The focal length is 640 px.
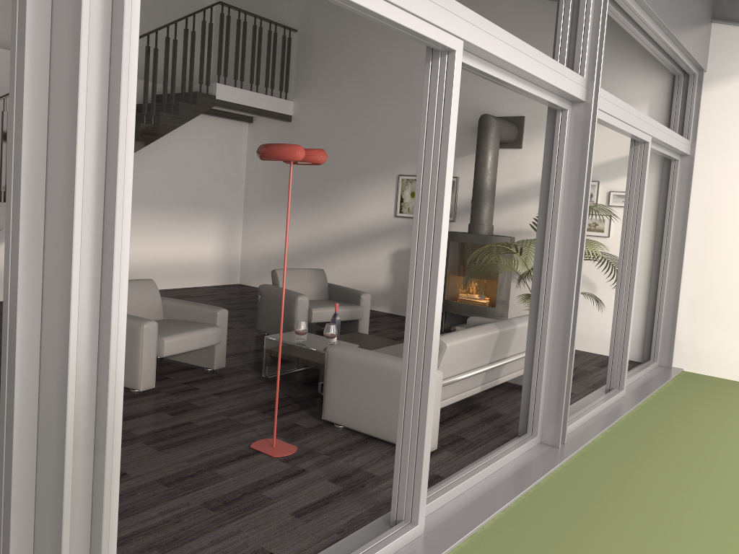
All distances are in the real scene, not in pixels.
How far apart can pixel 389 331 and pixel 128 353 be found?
3.60 metres

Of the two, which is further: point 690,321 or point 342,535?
point 690,321

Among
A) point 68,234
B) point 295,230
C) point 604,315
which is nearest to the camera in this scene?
point 68,234

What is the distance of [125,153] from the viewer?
5.06 feet

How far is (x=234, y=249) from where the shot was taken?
10.6 m

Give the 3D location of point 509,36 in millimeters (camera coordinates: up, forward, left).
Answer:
(1036, 3068, -673)

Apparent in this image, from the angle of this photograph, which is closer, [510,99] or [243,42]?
[510,99]

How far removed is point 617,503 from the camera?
341cm

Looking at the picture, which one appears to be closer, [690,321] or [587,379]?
[587,379]

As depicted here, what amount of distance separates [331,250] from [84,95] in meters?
8.16

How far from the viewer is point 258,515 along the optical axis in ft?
9.86

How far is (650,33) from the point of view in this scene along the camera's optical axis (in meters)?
5.14

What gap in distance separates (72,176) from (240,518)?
210cm

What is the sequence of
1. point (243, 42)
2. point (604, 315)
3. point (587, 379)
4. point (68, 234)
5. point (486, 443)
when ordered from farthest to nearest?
point (243, 42) > point (604, 315) > point (587, 379) > point (486, 443) > point (68, 234)

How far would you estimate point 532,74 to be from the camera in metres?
3.31

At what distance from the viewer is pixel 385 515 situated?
3.05 m

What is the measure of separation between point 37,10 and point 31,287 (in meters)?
0.62

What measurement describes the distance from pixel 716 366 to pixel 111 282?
655cm

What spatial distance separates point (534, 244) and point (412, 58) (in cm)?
331

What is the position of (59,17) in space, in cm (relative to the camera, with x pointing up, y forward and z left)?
(52, 143, 69)

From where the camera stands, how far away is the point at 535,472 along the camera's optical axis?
370cm

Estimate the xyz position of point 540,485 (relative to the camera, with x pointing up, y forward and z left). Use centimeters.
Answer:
(-130, 356, -95)

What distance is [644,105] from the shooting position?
6.86 m
